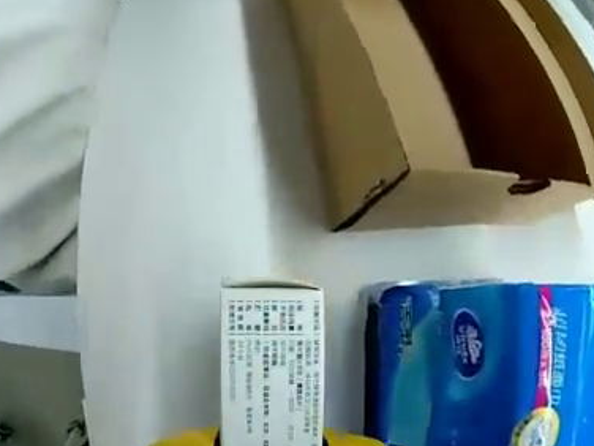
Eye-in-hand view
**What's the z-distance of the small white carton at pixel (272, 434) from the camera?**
About 7.6 centimetres

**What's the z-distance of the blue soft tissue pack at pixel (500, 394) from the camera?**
About 7.6 centimetres

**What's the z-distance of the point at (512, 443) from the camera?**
About 6.6 centimetres

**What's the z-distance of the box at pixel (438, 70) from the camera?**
About 26.1 centimetres

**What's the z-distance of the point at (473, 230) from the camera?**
About 22.3 centimetres

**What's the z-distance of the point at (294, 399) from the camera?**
About 7.9 centimetres

